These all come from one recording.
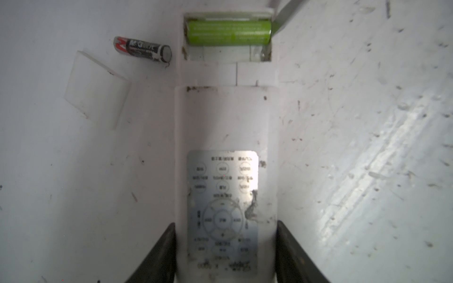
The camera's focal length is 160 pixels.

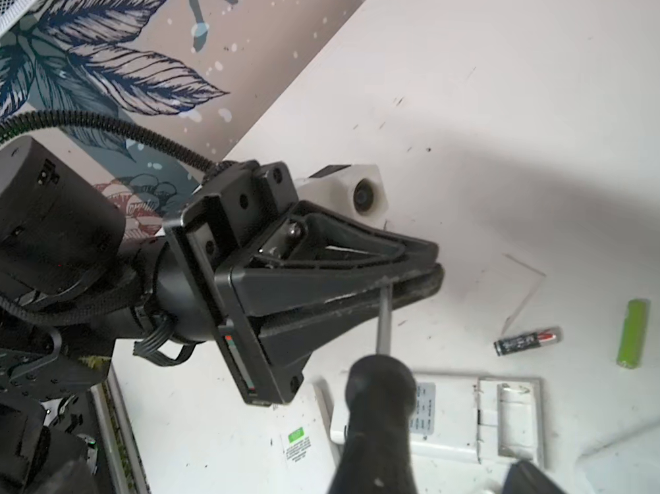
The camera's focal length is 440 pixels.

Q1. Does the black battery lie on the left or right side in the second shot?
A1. Right.

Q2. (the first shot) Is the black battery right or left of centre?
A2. Left.

